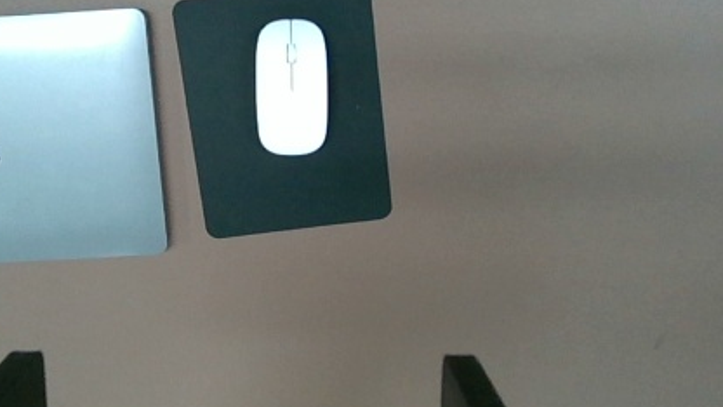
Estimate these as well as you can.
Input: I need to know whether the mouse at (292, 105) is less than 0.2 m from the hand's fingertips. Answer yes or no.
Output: No
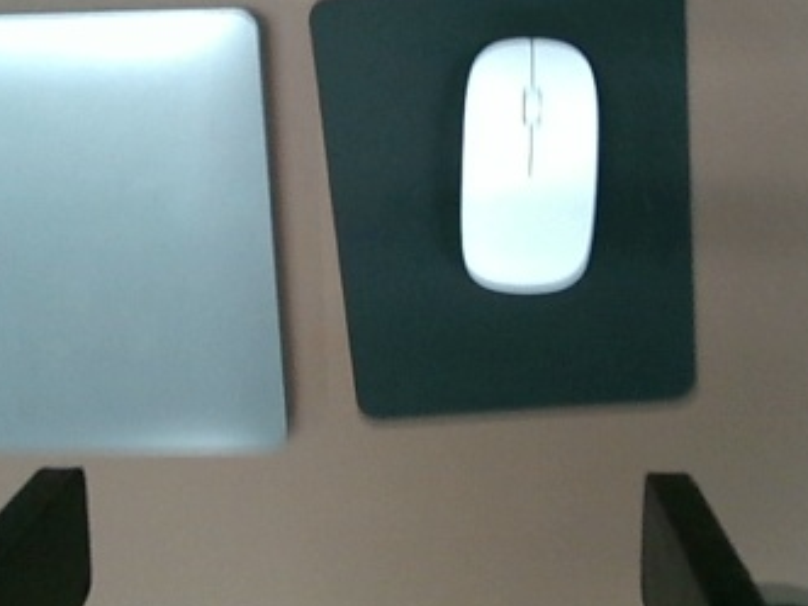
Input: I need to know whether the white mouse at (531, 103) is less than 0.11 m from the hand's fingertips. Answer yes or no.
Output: No
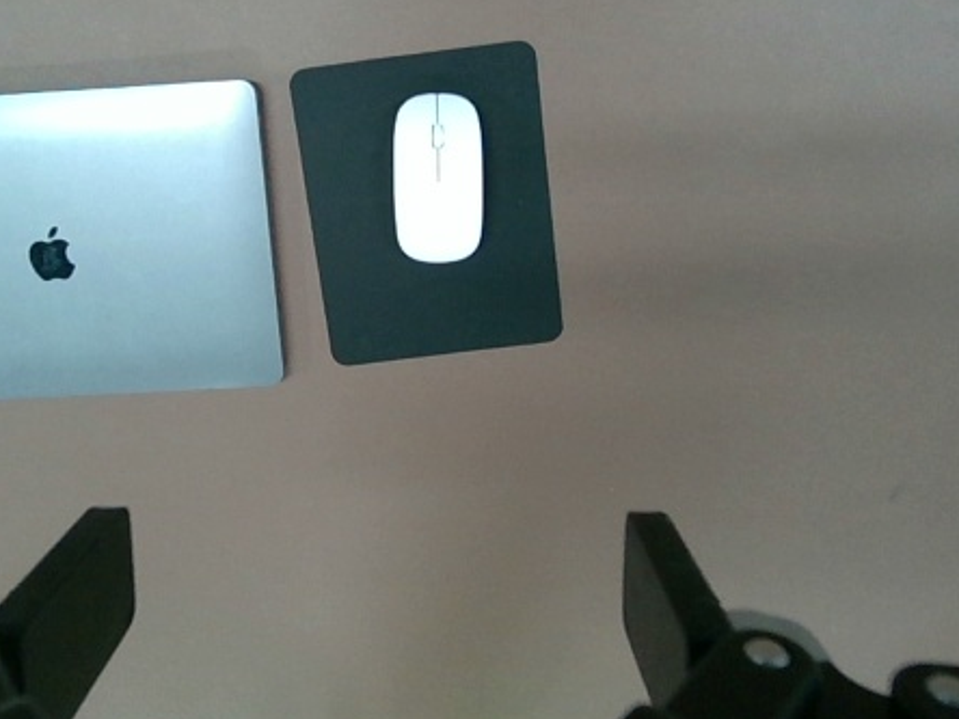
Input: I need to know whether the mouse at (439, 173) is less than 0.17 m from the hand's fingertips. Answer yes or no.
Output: No
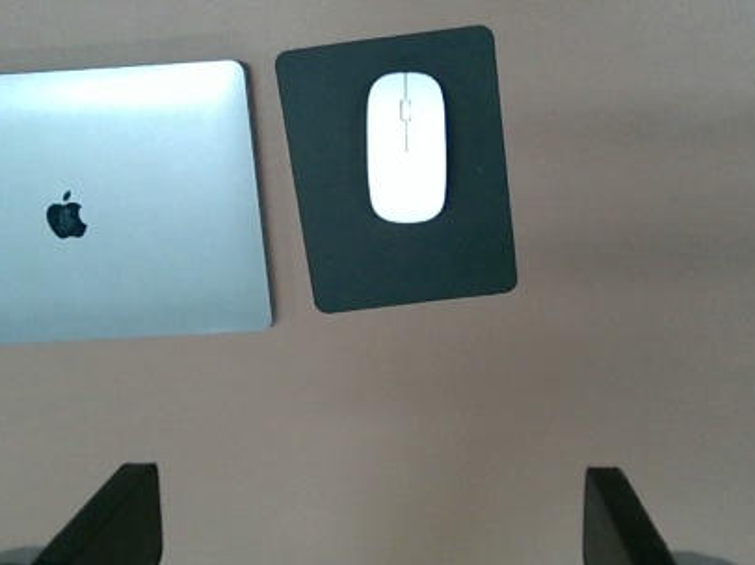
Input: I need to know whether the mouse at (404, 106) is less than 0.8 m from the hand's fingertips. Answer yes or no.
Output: Yes
